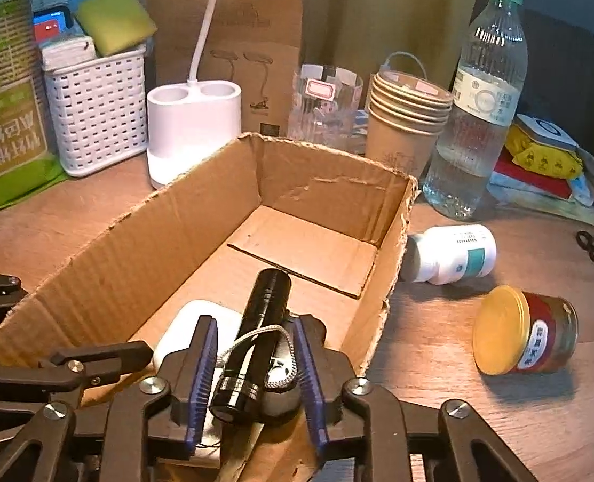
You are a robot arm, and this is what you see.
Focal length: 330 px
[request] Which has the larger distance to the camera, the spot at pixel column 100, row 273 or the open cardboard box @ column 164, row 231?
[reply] open cardboard box @ column 164, row 231
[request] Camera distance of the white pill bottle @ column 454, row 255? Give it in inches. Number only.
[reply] 8.4
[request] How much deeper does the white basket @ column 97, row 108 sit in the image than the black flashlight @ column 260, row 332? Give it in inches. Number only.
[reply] 3.9
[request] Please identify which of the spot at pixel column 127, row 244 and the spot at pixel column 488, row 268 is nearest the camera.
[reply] spot at pixel column 127, row 244
